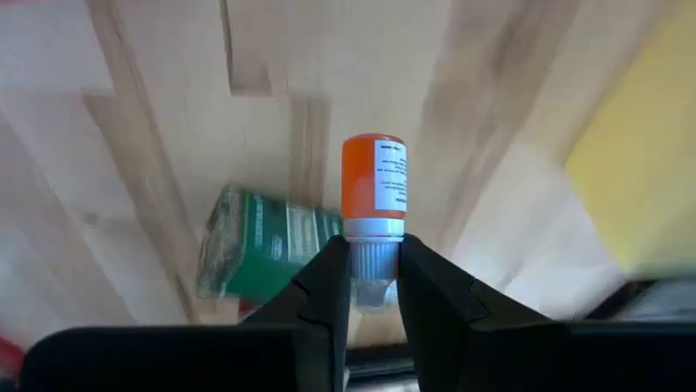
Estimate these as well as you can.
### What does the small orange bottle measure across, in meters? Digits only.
0.017

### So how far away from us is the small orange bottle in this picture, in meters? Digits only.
0.097

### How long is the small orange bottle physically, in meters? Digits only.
0.049

